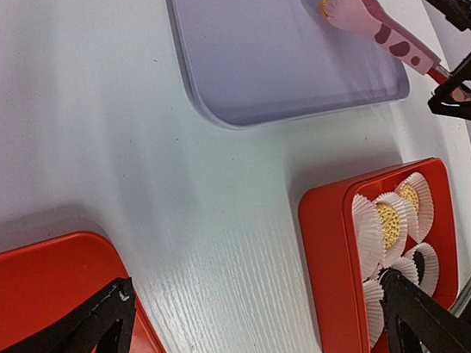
The red box @ (330,239) — depth in cm? Reply in plain English.
Measured from the camera, the red box @ (330,239) is 21.5 cm away.
Next target the purple tray @ (263,58): what gripper-frame move gets the fingertips there in cm? Reply in plain English.
Expressed in the hand's own frame, the displacement to the purple tray @ (263,58) is 0.3 cm right, 5.1 cm up and 20.3 cm forward.
Lateral shift needed to align the end effector with the red box @ (330,239) in cm? Reply in plain English.
The horizontal offset in the image from the tool tip to the red box @ (330,239) is 5.5 cm right.
